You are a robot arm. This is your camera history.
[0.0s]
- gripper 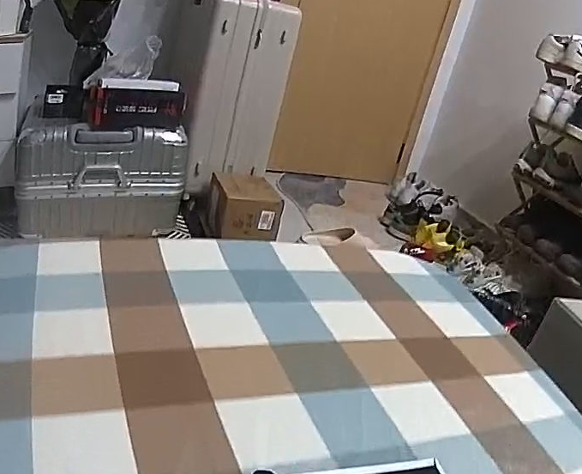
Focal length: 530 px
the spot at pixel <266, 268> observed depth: 55 cm
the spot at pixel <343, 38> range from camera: 222 cm
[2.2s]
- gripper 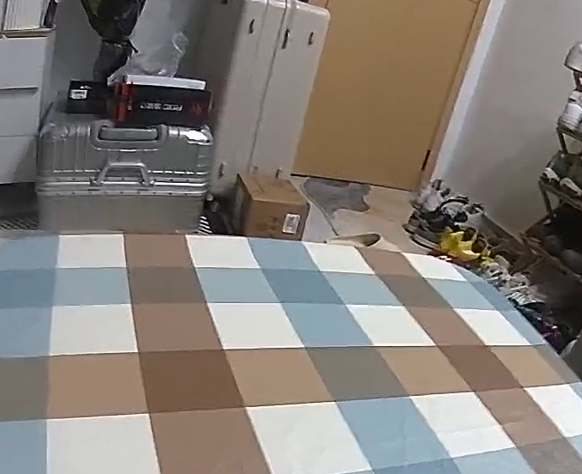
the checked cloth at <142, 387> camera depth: 32 cm
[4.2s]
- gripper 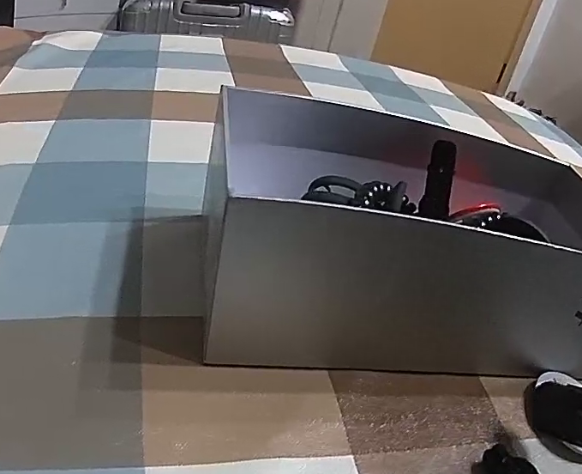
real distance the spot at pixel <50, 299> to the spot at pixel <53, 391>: 5 cm
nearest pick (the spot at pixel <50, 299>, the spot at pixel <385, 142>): the spot at pixel <50, 299>
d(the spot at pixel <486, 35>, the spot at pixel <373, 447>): 252 cm
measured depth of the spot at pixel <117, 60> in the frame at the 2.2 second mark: 170 cm
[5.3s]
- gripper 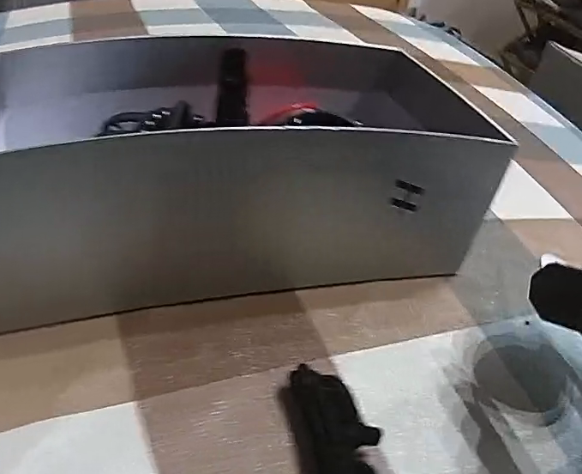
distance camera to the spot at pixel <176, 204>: 15 cm
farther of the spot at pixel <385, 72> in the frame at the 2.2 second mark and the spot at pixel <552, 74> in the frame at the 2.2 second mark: the spot at pixel <385, 72> in the frame at the 2.2 second mark
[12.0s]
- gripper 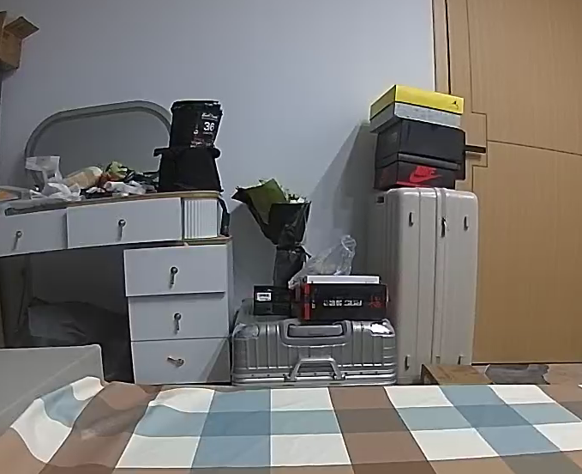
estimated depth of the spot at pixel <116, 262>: 207 cm
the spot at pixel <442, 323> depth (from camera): 168 cm
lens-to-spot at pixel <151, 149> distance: 205 cm
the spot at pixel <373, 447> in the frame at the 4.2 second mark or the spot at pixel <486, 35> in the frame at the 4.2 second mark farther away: the spot at pixel <486, 35> in the frame at the 4.2 second mark
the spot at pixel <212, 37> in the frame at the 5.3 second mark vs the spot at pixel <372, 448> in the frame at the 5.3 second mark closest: the spot at pixel <372, 448> in the frame at the 5.3 second mark
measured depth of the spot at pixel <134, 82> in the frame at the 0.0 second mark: 135 cm
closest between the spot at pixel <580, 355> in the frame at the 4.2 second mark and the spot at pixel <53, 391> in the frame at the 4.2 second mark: the spot at pixel <53, 391> in the frame at the 4.2 second mark
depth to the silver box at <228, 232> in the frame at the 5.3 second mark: 16 cm
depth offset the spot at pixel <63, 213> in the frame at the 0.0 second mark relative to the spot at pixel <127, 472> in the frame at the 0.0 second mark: 107 cm
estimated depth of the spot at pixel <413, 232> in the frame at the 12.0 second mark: 167 cm
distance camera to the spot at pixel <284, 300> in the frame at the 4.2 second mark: 16 cm
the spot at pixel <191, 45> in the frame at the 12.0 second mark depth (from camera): 212 cm
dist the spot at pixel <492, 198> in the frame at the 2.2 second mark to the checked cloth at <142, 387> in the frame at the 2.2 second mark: 219 cm
